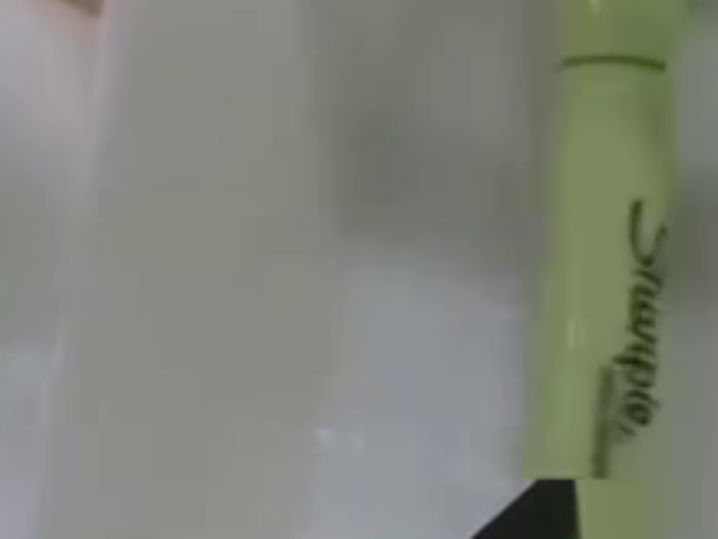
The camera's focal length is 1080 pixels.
The camera is separated from the yellow-green highlighter marker @ (610, 299) by 131 mm.
From the camera's viewpoint, the closer of pixel (100, 484) and pixel (345, 200) is pixel (100, 484).
Out of pixel (312, 365) and pixel (137, 276), the one further from the camera is pixel (312, 365).
Measured from the camera, pixel (186, 157) is 127 mm away.
Relative to the camera, pixel (213, 421) sits at a depth of 143 mm.
In the real scene, pixel (186, 157) and the yellow-green highlighter marker @ (610, 299) are separated by 52 mm, point to point.
Pixel (213, 421) and pixel (147, 71) are 46 mm apart.
The actual distance between pixel (137, 276) and pixel (100, 484) is close to 23 mm.
